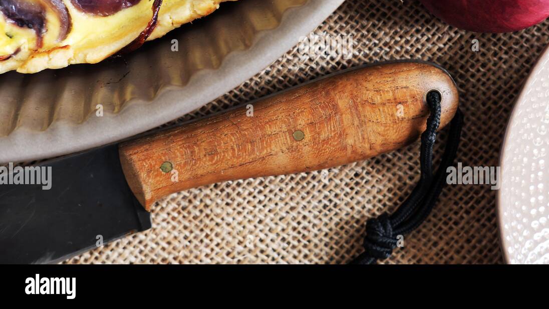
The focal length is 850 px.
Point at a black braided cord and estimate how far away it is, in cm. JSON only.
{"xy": [419, 195], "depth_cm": 34.4}
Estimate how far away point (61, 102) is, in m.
0.30
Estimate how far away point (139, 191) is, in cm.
32.9
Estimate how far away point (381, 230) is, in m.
0.34
